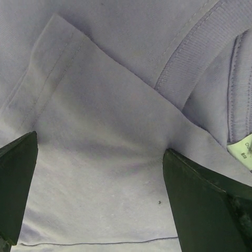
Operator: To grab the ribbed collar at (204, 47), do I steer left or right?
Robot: right
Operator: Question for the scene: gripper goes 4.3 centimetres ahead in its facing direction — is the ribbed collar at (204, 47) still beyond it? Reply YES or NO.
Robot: NO
